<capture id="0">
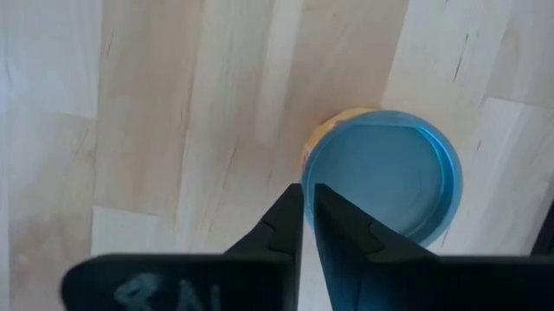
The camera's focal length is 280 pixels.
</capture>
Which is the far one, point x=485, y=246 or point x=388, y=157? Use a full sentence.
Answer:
Of point x=485, y=246 and point x=388, y=157, the camera is farther from point x=485, y=246.
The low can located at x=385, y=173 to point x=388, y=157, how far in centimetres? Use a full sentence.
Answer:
The distance of the low can located at x=385, y=173 from point x=388, y=157 is about 0.8 centimeters.
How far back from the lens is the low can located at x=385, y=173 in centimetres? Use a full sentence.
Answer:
From the look of it, the low can located at x=385, y=173 is 12.5 centimeters from the camera.
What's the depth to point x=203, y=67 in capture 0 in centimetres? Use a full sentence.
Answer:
From the look of it, point x=203, y=67 in capture 0 is 13.7 centimeters from the camera.
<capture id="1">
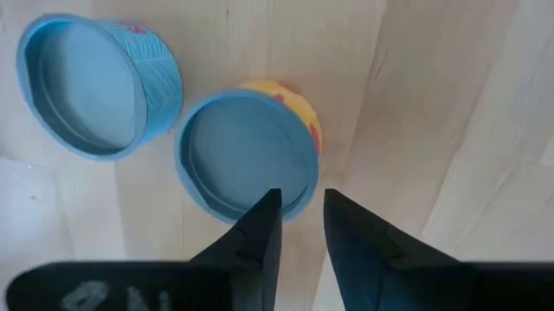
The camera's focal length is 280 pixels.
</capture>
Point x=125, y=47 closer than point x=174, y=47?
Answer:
Yes
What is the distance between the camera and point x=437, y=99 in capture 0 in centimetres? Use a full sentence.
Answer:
Measured from the camera, point x=437, y=99 in capture 0 is 13.5 centimeters away.
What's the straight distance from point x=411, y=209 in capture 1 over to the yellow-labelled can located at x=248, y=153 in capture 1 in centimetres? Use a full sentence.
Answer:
The distance separating point x=411, y=209 in capture 1 and the yellow-labelled can located at x=248, y=153 in capture 1 is roughly 9.0 centimeters.
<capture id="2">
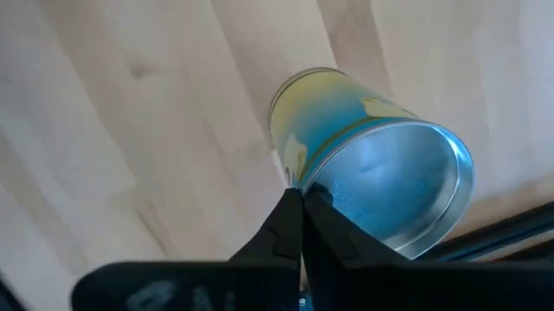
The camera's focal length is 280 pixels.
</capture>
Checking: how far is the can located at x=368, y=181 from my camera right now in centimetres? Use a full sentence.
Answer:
Relative to the camera, the can located at x=368, y=181 sits at a depth of 11.1 centimeters.
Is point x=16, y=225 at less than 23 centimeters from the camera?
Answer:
No
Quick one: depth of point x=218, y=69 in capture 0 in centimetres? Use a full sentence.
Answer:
Looking through the camera, point x=218, y=69 in capture 0 is about 13.7 centimeters away.
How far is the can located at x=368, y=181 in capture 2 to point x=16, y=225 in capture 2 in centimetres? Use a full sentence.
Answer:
distance from the can located at x=368, y=181 in capture 2 to point x=16, y=225 in capture 2 is roughly 36.6 centimeters
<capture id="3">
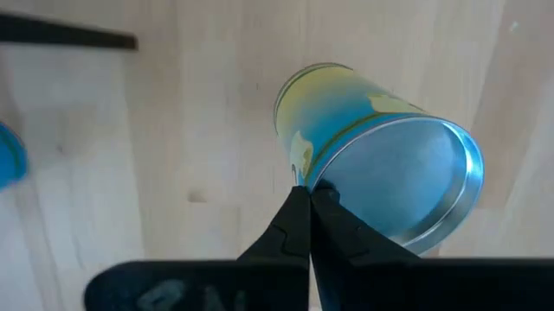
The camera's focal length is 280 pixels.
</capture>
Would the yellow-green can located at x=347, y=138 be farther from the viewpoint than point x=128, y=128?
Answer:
No
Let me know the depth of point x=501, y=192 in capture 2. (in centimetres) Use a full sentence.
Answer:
Point x=501, y=192 in capture 2 lies at roughly 31.9 centimeters from the camera.
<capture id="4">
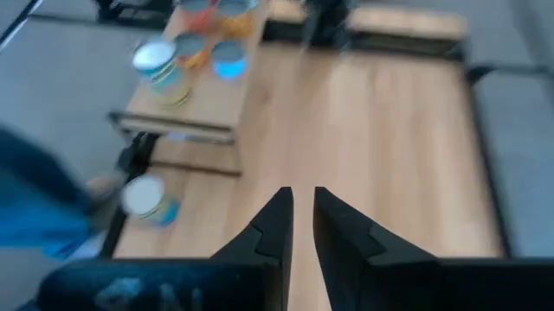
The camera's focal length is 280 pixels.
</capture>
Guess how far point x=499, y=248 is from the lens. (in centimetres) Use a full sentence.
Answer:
Relative to the camera, point x=499, y=248 sits at a depth of 52.7 centimeters.
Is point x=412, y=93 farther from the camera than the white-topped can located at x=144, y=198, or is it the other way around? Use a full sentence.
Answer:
Of point x=412, y=93 and the white-topped can located at x=144, y=198, the one with the larger depth is point x=412, y=93.
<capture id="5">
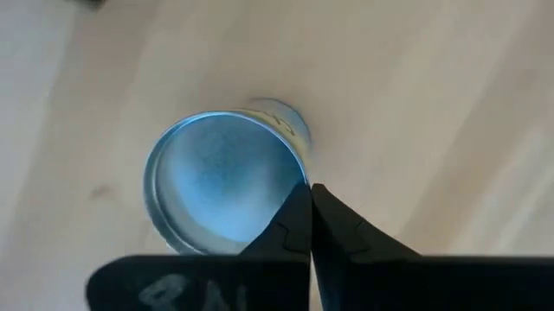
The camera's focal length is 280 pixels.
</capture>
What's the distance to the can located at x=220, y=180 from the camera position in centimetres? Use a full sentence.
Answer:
From the look of it, the can located at x=220, y=180 is 11.6 centimeters from the camera.
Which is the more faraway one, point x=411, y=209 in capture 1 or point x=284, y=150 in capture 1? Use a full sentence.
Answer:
Given point x=411, y=209 in capture 1 and point x=284, y=150 in capture 1, the farther one from the lens is point x=411, y=209 in capture 1.
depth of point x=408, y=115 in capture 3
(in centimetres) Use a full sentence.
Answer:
The estimated depth of point x=408, y=115 in capture 3 from the camera is 9.0 centimeters.
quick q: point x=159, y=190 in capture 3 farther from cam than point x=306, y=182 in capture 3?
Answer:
Yes
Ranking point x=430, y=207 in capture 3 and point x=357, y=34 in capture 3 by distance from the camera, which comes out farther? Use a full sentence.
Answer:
Ranking point x=430, y=207 in capture 3 and point x=357, y=34 in capture 3 by depth, the farther comes out as point x=357, y=34 in capture 3.
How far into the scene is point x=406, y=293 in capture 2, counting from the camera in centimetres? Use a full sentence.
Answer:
The camera is separated from point x=406, y=293 in capture 2 by 3.9 centimeters.
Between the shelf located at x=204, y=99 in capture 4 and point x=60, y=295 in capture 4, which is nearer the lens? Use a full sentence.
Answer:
In the depth comparison of point x=60, y=295 in capture 4 and the shelf located at x=204, y=99 in capture 4, the closer one is point x=60, y=295 in capture 4.
